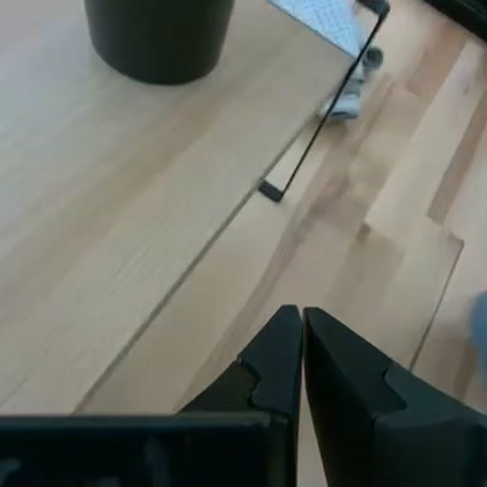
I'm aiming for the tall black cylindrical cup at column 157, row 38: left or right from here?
Left
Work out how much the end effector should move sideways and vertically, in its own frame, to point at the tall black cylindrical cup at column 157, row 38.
Left 5.1 cm, up 7.4 cm
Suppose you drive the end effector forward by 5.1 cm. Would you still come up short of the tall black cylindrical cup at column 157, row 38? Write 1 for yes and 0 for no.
1
